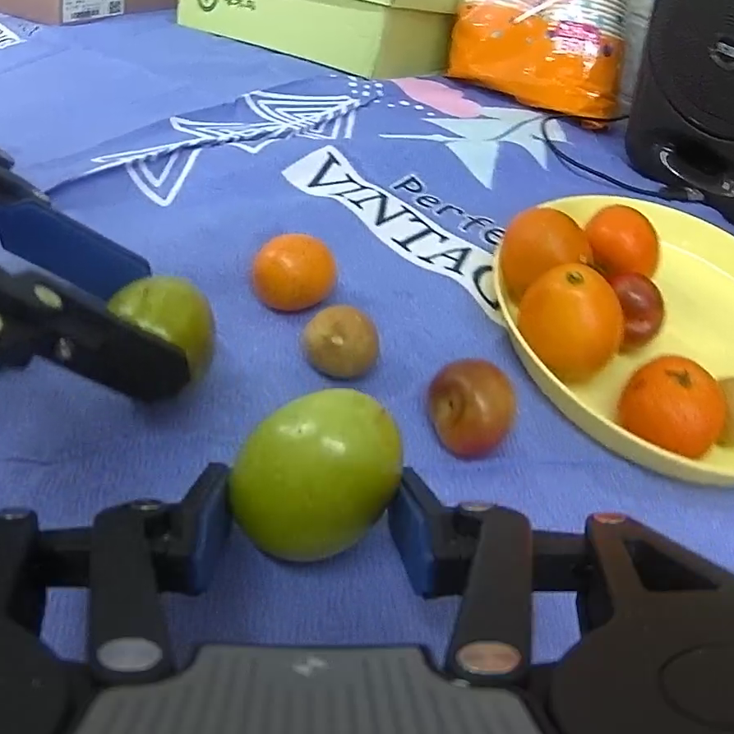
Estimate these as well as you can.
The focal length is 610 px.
* **the orange located at 572,324 z-depth (inches):** 8.0
* **required jaw opening for the red apple located at 472,398 (inches):** 1.1
* **the red apple located at 472,398 distance from the orange located at 572,324 (inches):** 2.1
